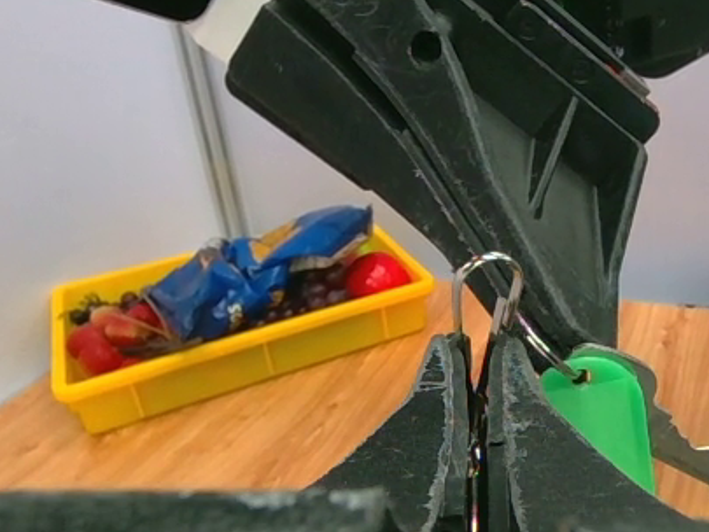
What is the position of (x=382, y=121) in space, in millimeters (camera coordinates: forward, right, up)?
(180, 7, 34)

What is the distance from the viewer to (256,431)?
718mm

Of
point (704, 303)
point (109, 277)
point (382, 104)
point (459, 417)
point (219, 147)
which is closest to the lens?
point (459, 417)

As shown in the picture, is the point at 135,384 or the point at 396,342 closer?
the point at 135,384

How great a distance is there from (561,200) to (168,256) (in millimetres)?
931

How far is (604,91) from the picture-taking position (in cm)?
19.1

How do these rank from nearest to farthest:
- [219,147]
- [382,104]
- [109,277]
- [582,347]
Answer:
[582,347] < [382,104] < [109,277] < [219,147]

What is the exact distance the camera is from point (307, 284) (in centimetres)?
80.5

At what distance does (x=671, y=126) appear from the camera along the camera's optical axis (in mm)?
776

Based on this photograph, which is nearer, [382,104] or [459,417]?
[459,417]

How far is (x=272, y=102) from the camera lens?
0.20 m

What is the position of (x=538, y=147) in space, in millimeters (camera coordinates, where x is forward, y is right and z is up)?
(183, 46, 29)

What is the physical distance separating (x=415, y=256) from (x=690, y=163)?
1.213 ft

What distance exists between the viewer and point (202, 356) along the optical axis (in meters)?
0.74

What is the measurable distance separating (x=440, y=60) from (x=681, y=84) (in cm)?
68.2

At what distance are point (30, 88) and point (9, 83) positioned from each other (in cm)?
2.4

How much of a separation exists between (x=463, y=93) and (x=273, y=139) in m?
0.91

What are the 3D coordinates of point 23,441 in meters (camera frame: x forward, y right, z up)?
(0.769, -0.304, -0.165)

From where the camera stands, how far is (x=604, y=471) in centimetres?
8.1

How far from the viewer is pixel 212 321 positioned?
0.76m

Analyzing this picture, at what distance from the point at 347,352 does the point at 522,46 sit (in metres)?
0.64

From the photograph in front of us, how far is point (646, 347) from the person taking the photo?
28.69 inches

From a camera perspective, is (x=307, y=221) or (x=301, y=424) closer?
(x=301, y=424)
